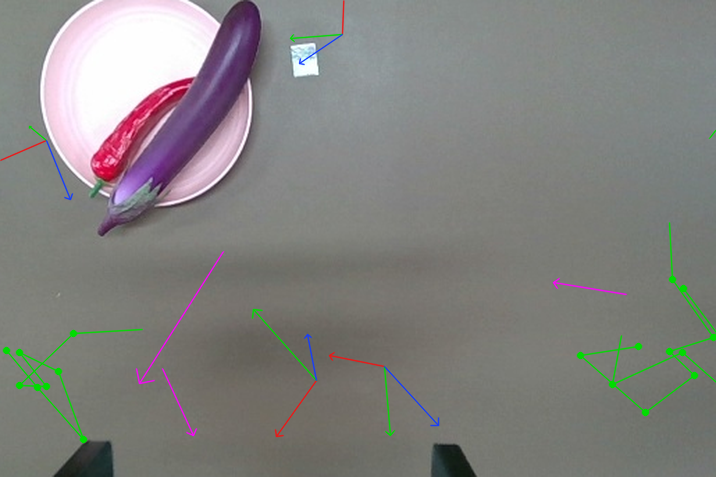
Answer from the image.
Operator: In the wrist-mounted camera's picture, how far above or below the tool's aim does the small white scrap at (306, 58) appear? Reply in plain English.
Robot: I'd say 0.217 metres up.
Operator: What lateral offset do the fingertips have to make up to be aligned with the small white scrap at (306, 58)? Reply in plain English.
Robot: Roughly 0.007 metres to the right.
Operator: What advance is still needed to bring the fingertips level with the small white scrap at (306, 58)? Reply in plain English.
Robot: Looks like 0.382 metres.
